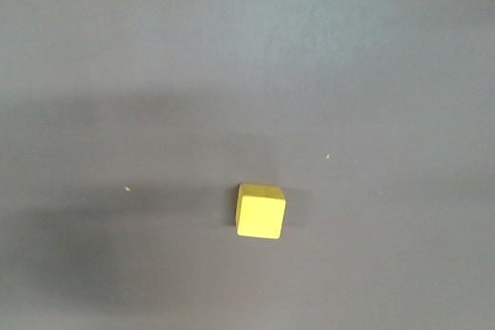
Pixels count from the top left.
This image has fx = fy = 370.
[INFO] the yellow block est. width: 0.05 m
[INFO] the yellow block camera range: 0.42 m
